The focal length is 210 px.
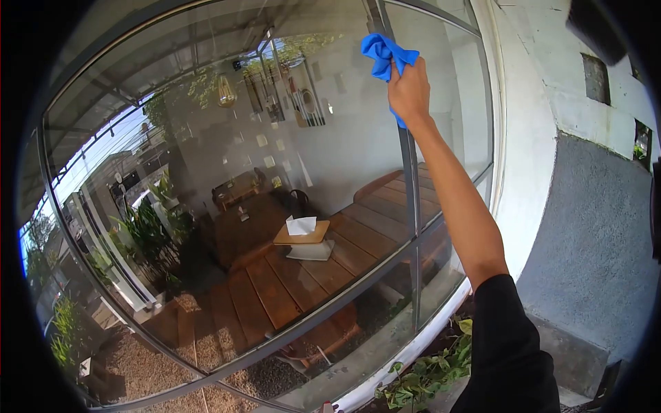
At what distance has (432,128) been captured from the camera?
0.290 m

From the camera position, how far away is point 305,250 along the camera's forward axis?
0.744m

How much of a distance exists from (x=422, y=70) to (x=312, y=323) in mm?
514

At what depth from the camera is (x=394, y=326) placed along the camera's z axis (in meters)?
0.877

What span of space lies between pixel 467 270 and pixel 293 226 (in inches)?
23.38

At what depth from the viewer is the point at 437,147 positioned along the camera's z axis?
0.926 ft

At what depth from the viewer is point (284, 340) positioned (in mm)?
359

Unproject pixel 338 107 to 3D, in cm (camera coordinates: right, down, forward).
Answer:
(-5.2, -96.4, 184.9)

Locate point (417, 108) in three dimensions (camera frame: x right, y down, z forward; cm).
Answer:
(11.5, -15.6, 28.8)

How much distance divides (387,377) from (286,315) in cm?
73.0

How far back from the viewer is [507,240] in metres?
1.029

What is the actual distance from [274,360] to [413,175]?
2012 millimetres

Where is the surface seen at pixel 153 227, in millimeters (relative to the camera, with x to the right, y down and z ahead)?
(-3155, 304, 2440)

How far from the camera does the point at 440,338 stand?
3.635 feet

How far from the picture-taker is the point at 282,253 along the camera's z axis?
2.679 ft

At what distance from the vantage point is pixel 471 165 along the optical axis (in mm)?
836
